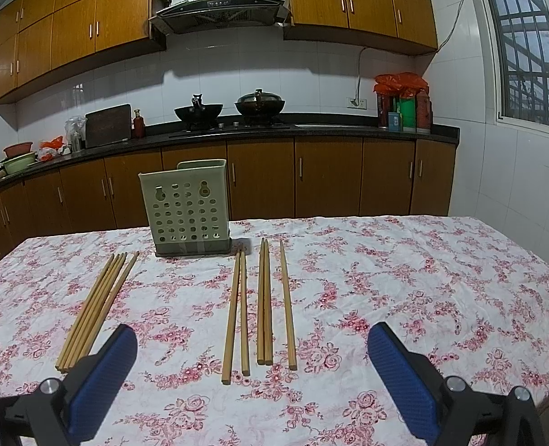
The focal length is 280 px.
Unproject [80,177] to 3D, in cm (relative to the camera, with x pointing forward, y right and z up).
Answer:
(144.6, -122.0, 32.3)

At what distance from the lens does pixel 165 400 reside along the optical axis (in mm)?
189

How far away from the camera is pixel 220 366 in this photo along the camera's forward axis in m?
0.231

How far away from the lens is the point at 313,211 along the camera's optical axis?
66.73 inches

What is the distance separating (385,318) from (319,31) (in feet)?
6.411

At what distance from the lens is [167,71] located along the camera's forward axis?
5.867 feet

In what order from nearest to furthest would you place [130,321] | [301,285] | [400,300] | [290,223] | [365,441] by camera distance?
[365,441], [130,321], [400,300], [301,285], [290,223]

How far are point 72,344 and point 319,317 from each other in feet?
0.954

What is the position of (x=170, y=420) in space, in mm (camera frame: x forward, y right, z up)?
(171, -82, -158)

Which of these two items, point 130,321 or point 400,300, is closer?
point 130,321

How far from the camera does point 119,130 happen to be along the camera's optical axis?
6.035ft

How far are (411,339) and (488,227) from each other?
53.4cm

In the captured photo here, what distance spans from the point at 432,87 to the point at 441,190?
85.0cm

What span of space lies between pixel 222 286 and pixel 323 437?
0.236 meters

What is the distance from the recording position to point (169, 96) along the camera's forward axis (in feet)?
6.097

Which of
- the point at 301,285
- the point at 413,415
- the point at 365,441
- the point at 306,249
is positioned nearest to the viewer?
the point at 413,415

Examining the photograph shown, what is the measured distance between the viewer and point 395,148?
1.592m

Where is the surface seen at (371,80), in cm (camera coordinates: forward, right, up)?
(194.9, 79.9, 116.6)

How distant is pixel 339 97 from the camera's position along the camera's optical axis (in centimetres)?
198.7

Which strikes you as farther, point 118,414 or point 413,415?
point 118,414

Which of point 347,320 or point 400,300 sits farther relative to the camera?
point 400,300

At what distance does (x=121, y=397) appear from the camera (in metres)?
0.183

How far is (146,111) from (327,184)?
1.458m
